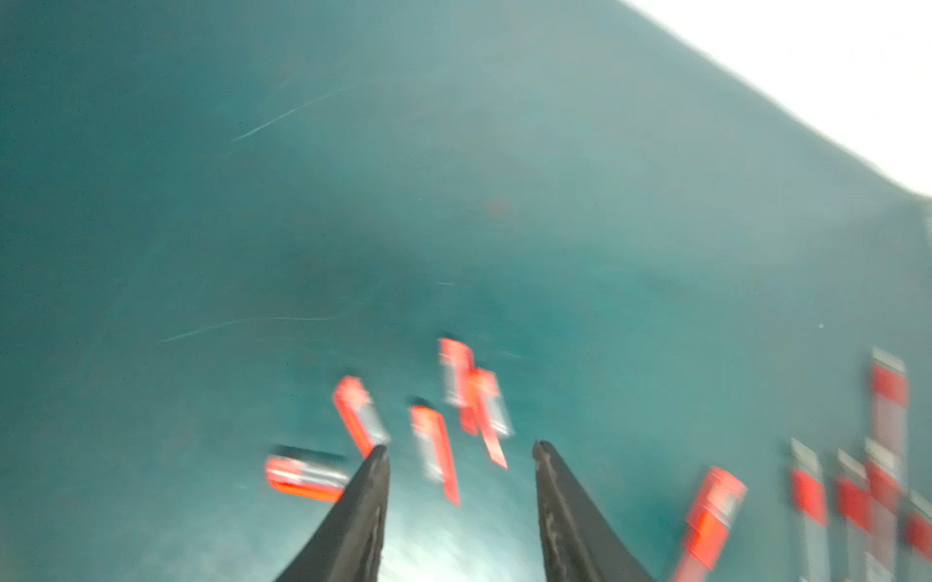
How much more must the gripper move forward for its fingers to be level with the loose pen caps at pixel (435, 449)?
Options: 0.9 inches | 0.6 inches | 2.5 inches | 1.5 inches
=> 2.5 inches
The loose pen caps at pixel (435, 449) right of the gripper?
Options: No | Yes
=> No
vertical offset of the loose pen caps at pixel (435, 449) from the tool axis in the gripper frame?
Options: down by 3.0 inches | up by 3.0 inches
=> down by 3.0 inches
